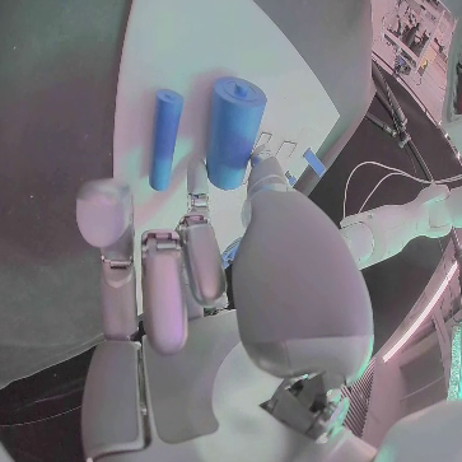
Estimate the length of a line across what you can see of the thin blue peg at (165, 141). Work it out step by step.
Actual size ≈ 4.9 cm
Endpoints: (161, 191), (170, 91)
Apparent size = √((170 - 161)² + (191 - 91)²) = 100 px
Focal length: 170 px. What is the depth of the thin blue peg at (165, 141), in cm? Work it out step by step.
Depth = focal length × actual size / apparent size = 170 × 4.9 / 100 = 8.3 cm
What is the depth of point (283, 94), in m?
0.143
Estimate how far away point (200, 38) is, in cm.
7.0
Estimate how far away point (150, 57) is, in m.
0.062
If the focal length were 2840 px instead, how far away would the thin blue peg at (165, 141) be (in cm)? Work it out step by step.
Depth = focal length × actual size / apparent size = 2840 × 4.9 / 100 = 139.2 cm
